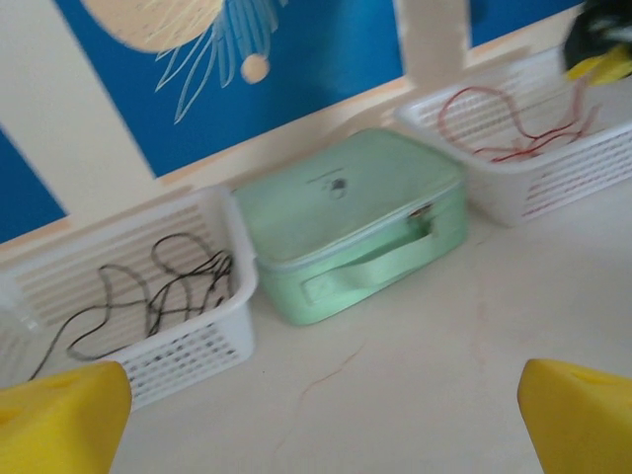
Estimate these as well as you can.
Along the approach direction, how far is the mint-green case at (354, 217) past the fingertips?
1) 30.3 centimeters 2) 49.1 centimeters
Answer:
1)
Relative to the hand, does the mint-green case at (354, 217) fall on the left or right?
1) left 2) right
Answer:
2)
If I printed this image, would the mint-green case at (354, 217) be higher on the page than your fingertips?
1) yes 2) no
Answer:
1)
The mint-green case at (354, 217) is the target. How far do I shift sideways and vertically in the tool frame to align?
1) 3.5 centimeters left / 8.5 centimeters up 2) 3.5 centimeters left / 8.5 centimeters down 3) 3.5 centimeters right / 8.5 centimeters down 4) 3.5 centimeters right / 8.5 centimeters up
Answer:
3)
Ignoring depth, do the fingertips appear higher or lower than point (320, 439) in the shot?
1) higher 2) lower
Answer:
1)
